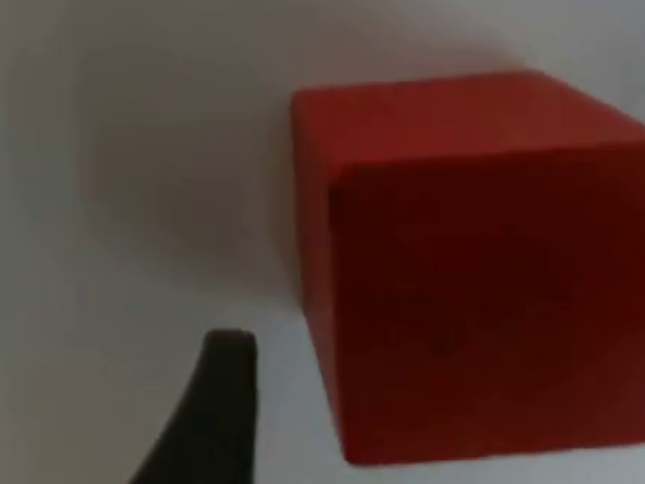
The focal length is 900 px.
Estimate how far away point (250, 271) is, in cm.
18.6
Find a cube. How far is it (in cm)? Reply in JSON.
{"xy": [484, 264], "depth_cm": 13.2}
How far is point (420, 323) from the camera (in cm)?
13.5
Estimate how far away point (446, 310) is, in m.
0.134
